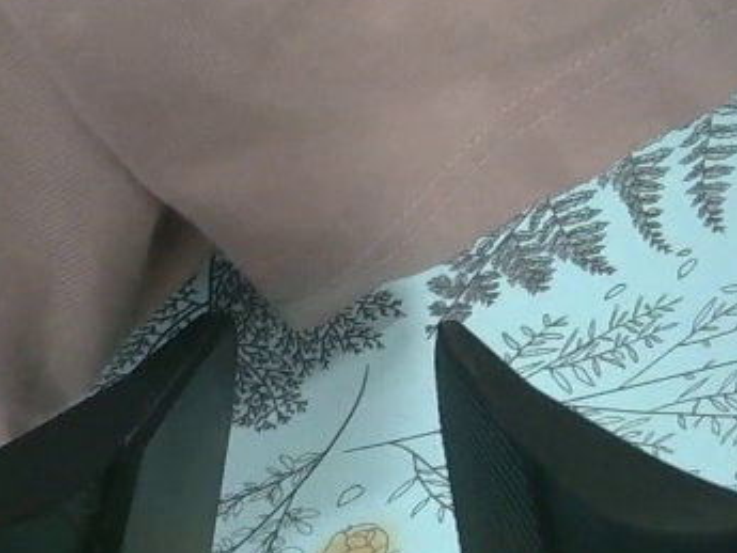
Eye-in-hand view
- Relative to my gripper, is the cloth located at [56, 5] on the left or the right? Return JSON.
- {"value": "left"}
